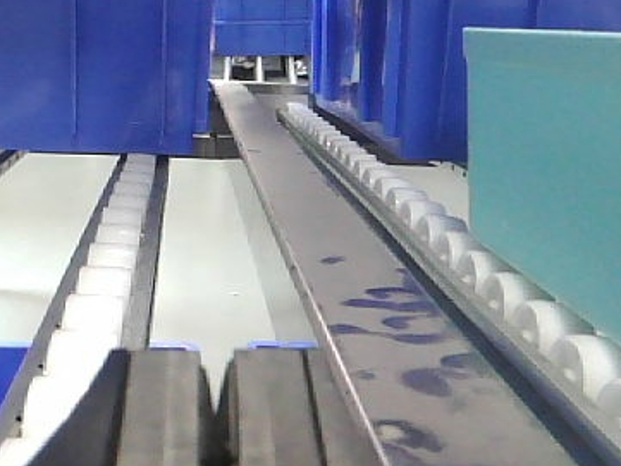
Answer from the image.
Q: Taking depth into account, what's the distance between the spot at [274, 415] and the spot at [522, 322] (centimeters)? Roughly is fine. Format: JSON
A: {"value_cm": 27}
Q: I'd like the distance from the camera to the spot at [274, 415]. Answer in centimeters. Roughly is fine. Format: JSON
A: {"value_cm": 10}
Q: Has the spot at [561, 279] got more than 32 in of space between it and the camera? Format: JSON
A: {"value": false}
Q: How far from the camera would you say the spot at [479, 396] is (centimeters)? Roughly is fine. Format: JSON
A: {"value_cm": 25}
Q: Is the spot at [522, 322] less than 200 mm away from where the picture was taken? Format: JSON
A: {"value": false}
